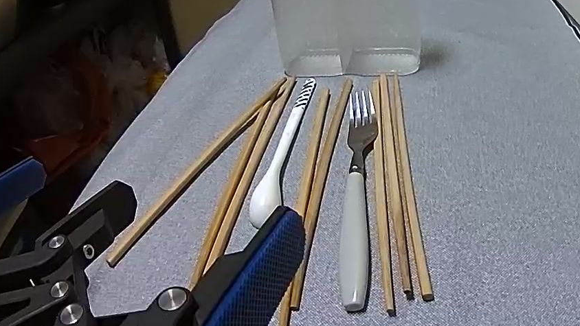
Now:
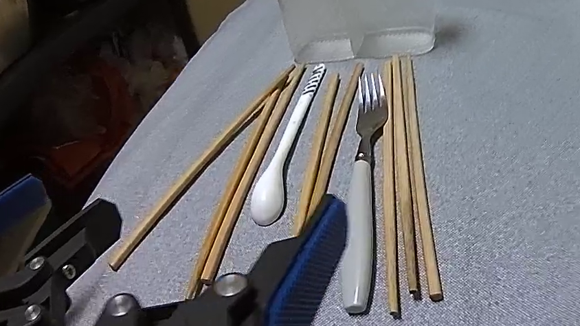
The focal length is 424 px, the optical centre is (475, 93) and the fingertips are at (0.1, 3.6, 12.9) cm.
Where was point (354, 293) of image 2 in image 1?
[353, 292]
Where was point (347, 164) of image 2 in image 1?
[340, 175]
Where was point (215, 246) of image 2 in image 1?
[215, 246]
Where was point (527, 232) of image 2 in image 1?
[508, 242]
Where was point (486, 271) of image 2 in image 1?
[472, 275]
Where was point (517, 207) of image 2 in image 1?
[498, 219]
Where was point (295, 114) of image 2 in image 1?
[289, 126]
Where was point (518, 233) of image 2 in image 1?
[500, 242]
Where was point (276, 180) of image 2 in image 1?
[273, 187]
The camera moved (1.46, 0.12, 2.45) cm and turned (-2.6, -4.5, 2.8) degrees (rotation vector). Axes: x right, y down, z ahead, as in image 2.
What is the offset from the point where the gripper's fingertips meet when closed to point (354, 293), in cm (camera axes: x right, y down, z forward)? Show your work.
In image 1: (353, 292)
Lens distortion: large, but it mostly cancels out here
Without the rotation = (353, 292) rotated by (2.6, 4.5, -2.8) degrees = (399, 270)
Shift in x = 399 - 354 = 45 px
Pixels from centre = 399 - 475 = -76 px
Depth = (focal length * move right - pixels from centre * move ahead) / shift = (424 * 1.46 - (-76) * 2.45) / 45 = (619.04 - (-186.2)) / 45 = 805.24 / 45 = 17.9 cm
Right of the camera: about -5.7 cm
Down from the camera: about 9.5 cm
From the fingertips = (right, down, depth) - fingertips = (-5.7, 9.5, 17.9) - (0.1, 3.6, 12.9) = (-5.8, 5.9, 5.0) cm
If I closed now, would that point be between the fingertips? no
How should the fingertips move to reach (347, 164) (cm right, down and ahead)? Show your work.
In image 1: (340, 175)
Lens distortion: small
Without the rotation = (340, 175) rotated by (2.6, 4.5, -2.8) degrees = (380, 159)
Shift in x = 380 - 347 = 33 px
Pixels from centre = 380 - 475 = -95 px
Depth = (focal length * move right - pixels from centre * move ahead) / shift = (424 * 1.46 - (-95) * 2.45) / 33 = (619.04 - (-232.75)) / 33 = 851.79 / 33 = 25.8 cm
Right of the camera: about -8.1 cm
Down from the camera: about 4.5 cm
From the fingertips = (right, down, depth) - fingertips = (-8.1, 4.5, 25.8) - (0.1, 3.6, 12.9) = (-8.2, 0.9, 12.9) cm
If I closed now, would that point be between the fingertips? no
